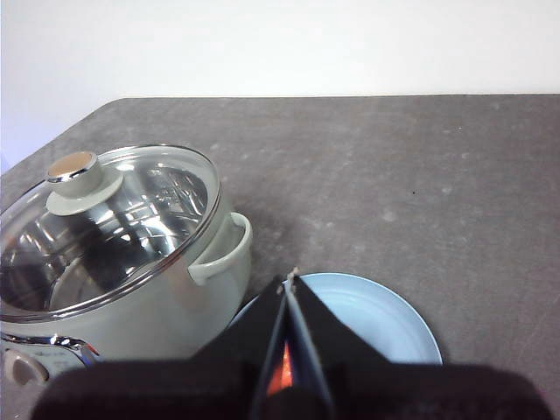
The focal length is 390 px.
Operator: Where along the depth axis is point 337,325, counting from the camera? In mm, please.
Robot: That's 95 millimeters.
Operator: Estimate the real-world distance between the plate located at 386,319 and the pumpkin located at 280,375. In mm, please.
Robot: About 298 millimeters.
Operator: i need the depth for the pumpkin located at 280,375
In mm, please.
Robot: The depth is 109 millimeters.
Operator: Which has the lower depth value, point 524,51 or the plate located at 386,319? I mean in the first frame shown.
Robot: the plate located at 386,319
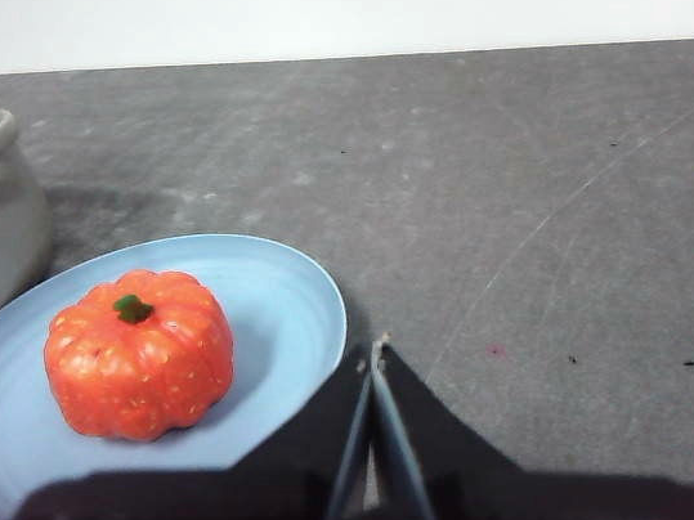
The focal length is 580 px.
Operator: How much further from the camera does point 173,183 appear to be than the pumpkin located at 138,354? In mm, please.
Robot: It's 256 millimeters farther away.
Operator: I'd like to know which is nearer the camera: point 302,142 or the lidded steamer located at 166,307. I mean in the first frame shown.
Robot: Closer: the lidded steamer located at 166,307
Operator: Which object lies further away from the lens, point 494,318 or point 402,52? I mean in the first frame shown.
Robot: Farther: point 402,52
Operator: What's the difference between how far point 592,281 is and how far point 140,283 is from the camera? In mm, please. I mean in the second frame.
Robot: Depth difference is 49 millimeters.
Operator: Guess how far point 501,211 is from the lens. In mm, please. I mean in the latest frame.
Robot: Its depth is about 398 millimeters.
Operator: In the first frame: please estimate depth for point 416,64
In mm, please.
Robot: Around 706 millimeters.
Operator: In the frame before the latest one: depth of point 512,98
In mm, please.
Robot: The depth is 659 millimeters.
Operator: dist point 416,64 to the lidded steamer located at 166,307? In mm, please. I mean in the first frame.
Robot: Close to 607 millimeters.
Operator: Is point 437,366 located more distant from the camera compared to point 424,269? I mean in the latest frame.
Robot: No.
